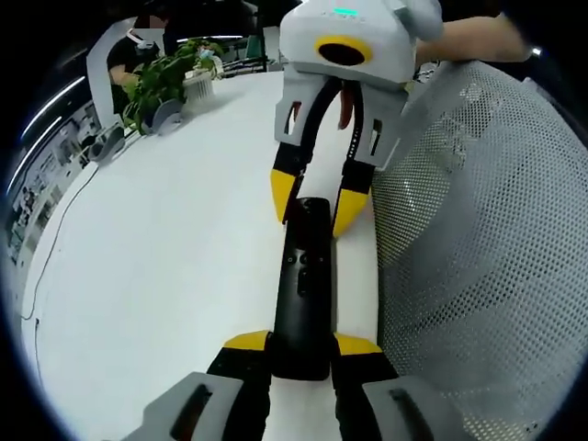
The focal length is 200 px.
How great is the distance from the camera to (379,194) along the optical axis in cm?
20.2

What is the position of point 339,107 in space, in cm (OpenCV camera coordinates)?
(8.6, -32.1, 39.2)

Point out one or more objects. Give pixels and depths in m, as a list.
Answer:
- white counter [166, 258]: 0.155 m

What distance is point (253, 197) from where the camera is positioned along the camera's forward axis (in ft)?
0.653

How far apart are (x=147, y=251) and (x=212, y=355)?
0.134 metres

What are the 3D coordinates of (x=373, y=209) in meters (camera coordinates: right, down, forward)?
(0.071, -0.030, 0.191)

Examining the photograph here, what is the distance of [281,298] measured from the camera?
0.128m

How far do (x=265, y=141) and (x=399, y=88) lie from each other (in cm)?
23.4

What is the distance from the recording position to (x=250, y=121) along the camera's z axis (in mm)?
333

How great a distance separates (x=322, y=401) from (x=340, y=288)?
86 millimetres

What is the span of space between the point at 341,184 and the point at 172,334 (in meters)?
0.179

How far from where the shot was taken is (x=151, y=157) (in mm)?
283

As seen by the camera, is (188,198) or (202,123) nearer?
(188,198)

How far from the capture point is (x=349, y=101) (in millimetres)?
120

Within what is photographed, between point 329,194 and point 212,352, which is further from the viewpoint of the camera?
point 329,194

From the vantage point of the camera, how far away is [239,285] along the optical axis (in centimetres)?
14.4

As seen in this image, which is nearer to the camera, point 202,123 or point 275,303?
point 275,303

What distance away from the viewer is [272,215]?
18.5 centimetres
